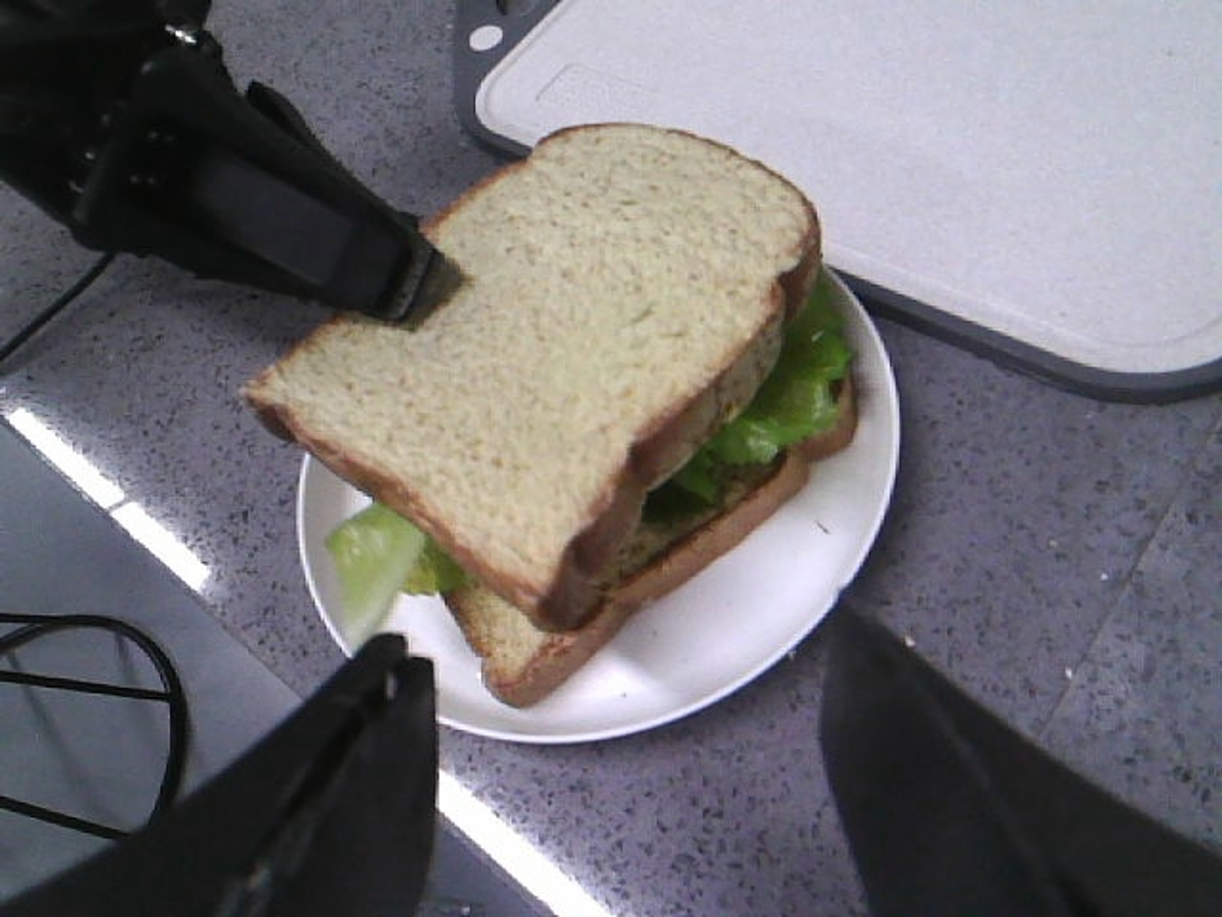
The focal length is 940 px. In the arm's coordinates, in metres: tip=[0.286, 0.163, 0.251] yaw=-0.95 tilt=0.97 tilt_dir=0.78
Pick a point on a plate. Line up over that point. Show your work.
Plate: at (684, 650)
Spot straight below the gripper: (761, 879)
Error right in the image ~ -0.014 m
Error up in the image ~ 0.057 m
Image right, in the arm's axes = (cos(yaw), sin(yaw)) = (cos(-0.95), sin(-0.95)) = (0.582, -0.813)
Image up, in the arm's axes = (-sin(yaw), cos(yaw)) = (0.813, 0.582)
Move = error right * image right + error up * image up = -0.014 * (0.582, -0.813) + 0.057 * (0.813, 0.582) = (0.038, 0.045) m
Goal = tip + move = (0.286, 0.163) + (0.038, 0.045) = (0.324, 0.208) m
Length of the move = sqrt(0.038**2 + 0.045**2) = 0.059 m
Already lined up (within 0.02 m)? 0.059 >= 0.02, so no
